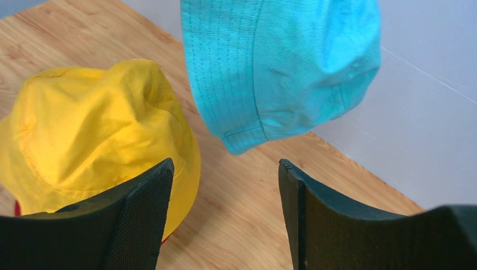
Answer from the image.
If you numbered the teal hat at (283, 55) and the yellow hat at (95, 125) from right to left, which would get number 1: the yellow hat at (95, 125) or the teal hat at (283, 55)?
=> the teal hat
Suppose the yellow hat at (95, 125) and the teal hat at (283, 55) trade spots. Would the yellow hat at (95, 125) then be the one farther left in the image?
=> no
